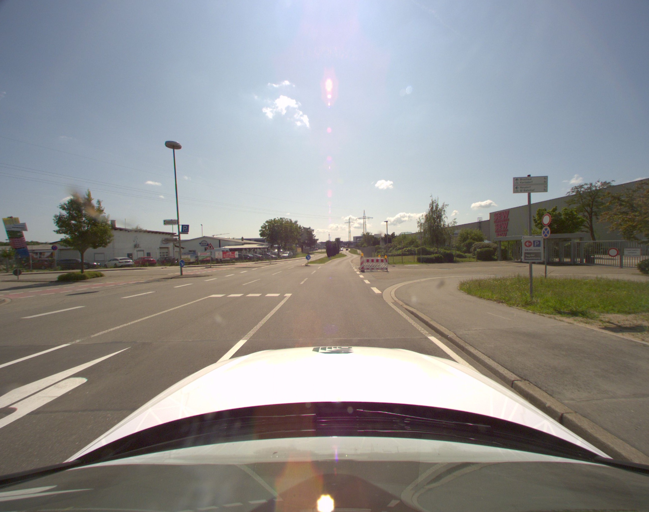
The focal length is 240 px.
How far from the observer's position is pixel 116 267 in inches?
1198

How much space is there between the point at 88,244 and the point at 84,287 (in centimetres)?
770

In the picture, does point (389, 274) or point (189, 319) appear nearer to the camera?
point (189, 319)

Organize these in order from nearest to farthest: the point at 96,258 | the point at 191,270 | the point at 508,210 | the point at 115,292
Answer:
the point at 115,292, the point at 191,270, the point at 96,258, the point at 508,210

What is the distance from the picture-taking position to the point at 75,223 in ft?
62.3

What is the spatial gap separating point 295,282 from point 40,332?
355 inches

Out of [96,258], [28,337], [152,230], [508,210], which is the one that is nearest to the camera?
[28,337]

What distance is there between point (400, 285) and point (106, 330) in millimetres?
10185

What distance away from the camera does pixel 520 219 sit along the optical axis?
66243 mm

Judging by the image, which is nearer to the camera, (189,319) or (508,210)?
(189,319)

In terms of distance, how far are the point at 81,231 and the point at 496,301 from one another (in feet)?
89.6

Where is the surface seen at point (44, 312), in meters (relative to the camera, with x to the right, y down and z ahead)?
(-8.16, 1.66, 6.97)

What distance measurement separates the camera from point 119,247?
37397mm

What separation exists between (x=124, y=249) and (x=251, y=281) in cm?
3702

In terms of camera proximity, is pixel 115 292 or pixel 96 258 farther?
pixel 96 258

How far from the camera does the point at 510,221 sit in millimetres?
69846

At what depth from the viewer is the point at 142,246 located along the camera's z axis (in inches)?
1661

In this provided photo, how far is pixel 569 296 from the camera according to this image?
624 centimetres

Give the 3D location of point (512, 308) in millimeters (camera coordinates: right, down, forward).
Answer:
(4461, 1291, 5893)

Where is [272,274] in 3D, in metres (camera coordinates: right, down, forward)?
(-4.26, 1.49, 18.26)

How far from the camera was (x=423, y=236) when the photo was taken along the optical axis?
3371 cm

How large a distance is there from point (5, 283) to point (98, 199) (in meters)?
9.29

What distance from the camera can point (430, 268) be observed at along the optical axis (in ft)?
72.1
